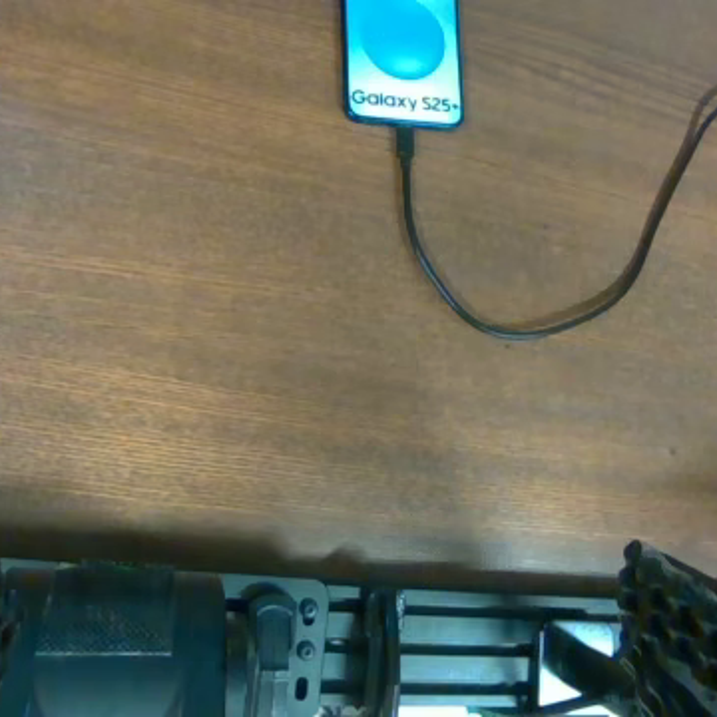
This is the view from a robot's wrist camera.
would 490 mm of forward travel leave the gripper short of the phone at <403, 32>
nope
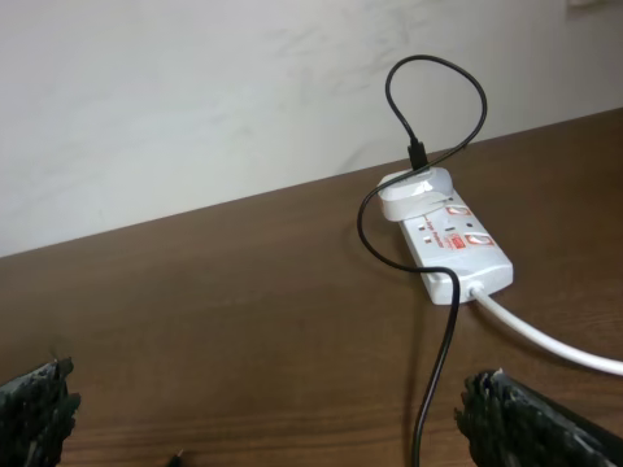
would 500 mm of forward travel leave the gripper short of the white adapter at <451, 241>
nope
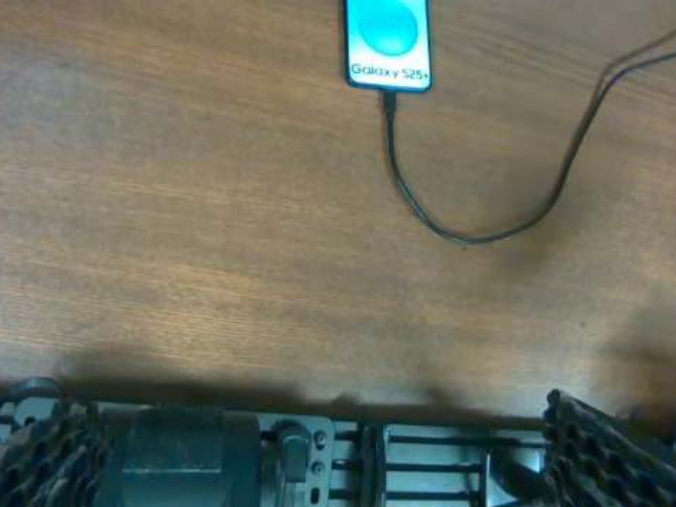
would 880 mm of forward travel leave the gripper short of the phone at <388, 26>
nope
